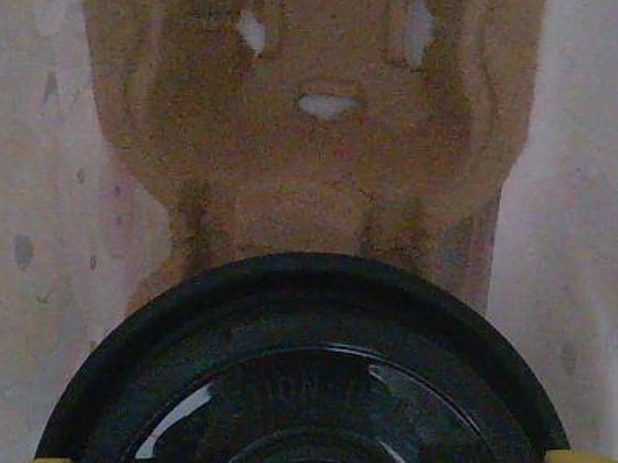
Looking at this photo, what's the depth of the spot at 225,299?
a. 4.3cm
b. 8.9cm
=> b
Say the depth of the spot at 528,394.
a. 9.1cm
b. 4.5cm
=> a
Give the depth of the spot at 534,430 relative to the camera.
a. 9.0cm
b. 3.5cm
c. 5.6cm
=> a
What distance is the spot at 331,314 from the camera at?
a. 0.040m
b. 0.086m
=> b
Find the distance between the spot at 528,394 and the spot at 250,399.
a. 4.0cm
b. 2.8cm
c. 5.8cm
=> a
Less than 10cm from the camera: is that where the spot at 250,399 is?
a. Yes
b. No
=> a
